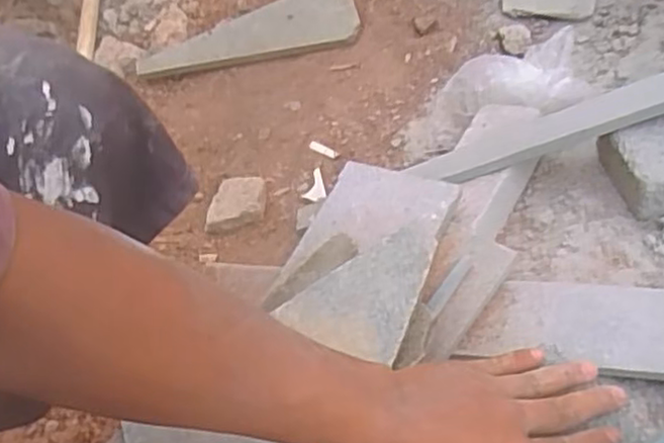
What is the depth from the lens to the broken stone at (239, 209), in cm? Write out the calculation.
Edge pixels: (208, 205), (266, 205)
Real size parallel to the image plane ≈ 6.3 cm
Size in the image = 266 - 208 = 58 px
Focal length ≈ 700 px
Distance from the camera = focal length · real size / size in the image = 700 · 6.3 / 58 = 76.0 cm
